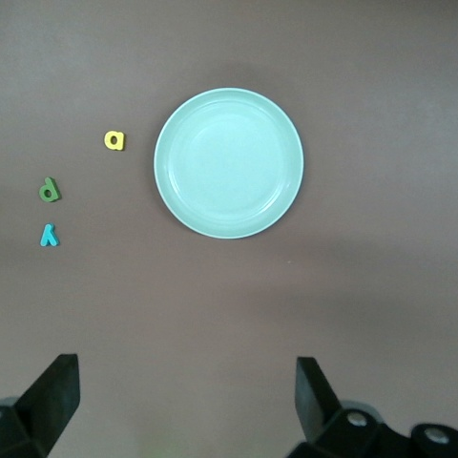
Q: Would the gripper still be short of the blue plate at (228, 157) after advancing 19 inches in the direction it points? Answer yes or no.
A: no
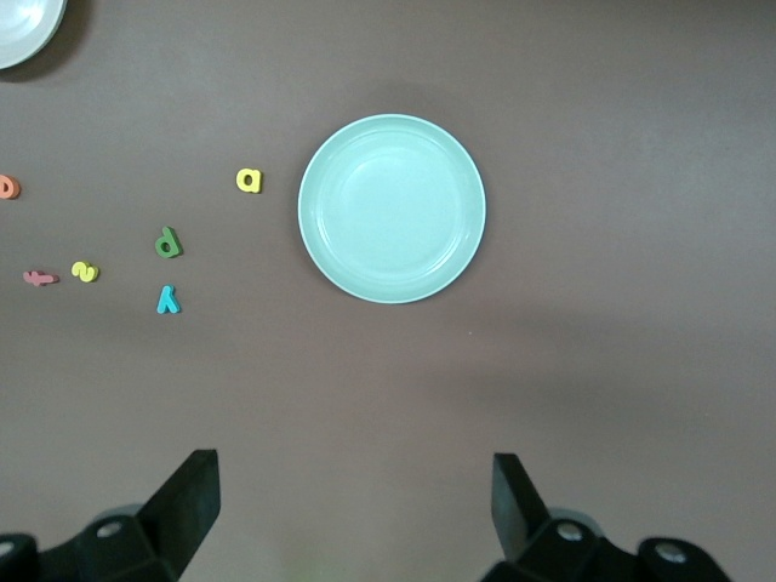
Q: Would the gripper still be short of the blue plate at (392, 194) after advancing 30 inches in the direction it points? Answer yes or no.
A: no
